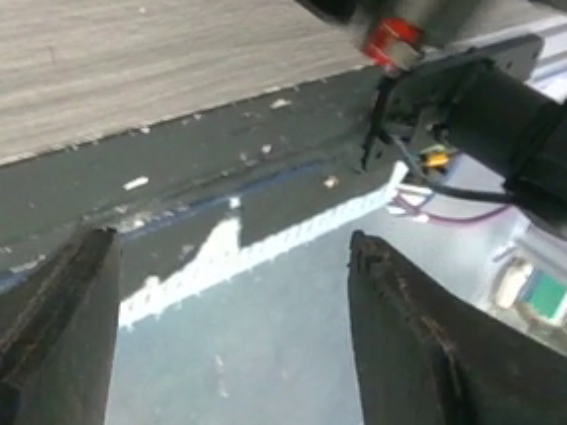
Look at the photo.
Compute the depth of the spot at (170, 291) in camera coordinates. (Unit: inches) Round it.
Maybe 17 inches.
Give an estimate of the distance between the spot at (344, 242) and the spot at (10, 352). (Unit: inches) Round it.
Roughly 19 inches.
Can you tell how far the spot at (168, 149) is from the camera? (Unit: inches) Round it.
I'd say 14 inches.
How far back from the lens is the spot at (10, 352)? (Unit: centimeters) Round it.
It's roughly 9 centimeters from the lens.
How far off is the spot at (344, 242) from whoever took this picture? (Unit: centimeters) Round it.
Close to 56 centimeters.
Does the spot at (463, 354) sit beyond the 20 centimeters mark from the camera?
No
